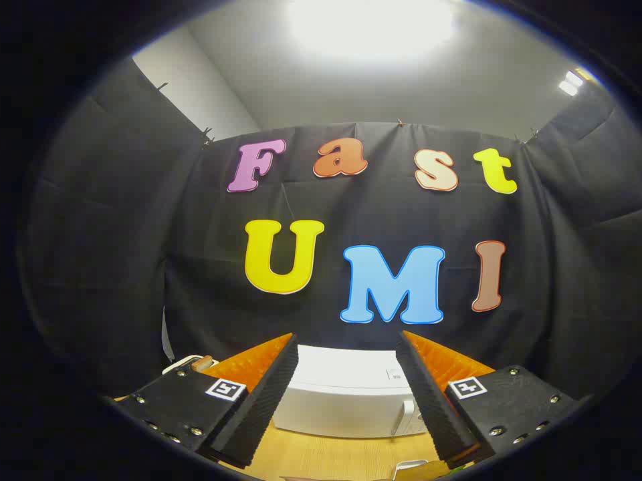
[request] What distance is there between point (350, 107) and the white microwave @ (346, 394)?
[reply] 2.483m
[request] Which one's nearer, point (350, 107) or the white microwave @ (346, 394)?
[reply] the white microwave @ (346, 394)
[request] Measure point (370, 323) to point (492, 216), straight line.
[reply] 0.638m
